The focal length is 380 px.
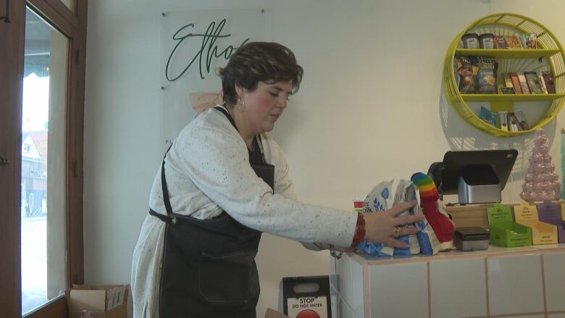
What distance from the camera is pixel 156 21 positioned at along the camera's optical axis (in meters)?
2.10

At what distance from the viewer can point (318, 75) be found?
6.86 ft

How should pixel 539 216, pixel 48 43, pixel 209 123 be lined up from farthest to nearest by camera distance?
pixel 48 43, pixel 539 216, pixel 209 123

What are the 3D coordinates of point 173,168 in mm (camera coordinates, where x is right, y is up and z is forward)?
(-312, -27, 1081)

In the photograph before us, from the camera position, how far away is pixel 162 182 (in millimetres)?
1106

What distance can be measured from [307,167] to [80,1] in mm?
1503

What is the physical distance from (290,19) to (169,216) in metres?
1.43

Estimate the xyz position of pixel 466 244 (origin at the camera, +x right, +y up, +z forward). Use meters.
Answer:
(0.59, -0.27, 1.21)

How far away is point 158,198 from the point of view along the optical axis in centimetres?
111

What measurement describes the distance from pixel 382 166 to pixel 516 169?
30.3 inches

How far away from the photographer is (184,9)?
210cm

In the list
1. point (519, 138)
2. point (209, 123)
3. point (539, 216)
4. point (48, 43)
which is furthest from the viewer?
point (519, 138)

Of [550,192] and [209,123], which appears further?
[550,192]

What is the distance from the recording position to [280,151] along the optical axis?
4.59 feet

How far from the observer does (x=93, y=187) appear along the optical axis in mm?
2014

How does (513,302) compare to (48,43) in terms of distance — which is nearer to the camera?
(513,302)

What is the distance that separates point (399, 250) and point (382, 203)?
0.16 metres

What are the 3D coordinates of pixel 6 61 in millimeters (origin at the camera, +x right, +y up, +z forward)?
(-1034, 366, 1414)

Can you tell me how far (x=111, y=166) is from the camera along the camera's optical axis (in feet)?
6.64

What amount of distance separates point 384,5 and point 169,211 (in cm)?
172

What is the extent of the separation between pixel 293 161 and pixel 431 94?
0.87m

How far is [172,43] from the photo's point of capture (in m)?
2.07

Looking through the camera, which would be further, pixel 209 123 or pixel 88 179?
pixel 88 179
